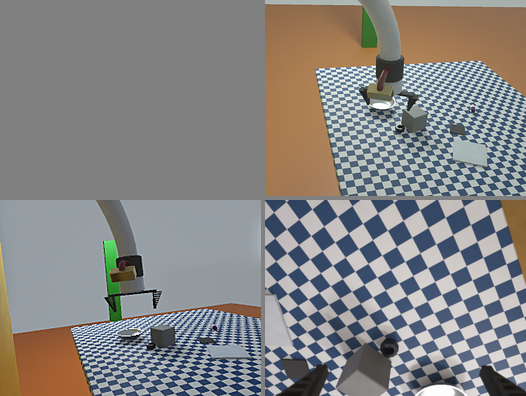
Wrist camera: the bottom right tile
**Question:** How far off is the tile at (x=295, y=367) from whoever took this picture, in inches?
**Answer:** 12.4 in

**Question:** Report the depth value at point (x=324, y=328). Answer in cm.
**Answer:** 27.7 cm

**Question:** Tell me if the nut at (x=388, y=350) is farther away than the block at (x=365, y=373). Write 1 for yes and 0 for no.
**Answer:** 1

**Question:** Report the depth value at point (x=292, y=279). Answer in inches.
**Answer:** 9.6 in

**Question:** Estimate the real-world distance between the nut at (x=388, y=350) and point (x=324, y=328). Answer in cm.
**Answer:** 10.8 cm

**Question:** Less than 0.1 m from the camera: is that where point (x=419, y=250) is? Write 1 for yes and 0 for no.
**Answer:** 0

